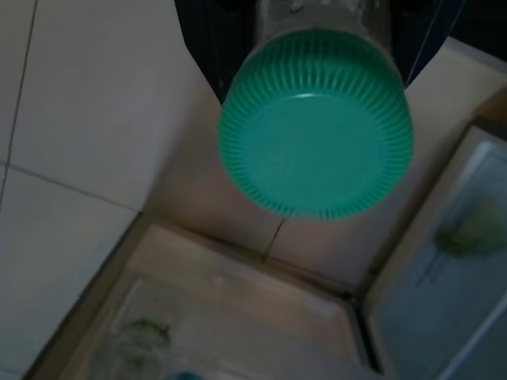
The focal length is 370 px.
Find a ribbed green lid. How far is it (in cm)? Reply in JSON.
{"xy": [315, 138], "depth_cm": 6.3}
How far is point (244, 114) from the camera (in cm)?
6.3
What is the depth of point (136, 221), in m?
0.727
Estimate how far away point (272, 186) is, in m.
0.071
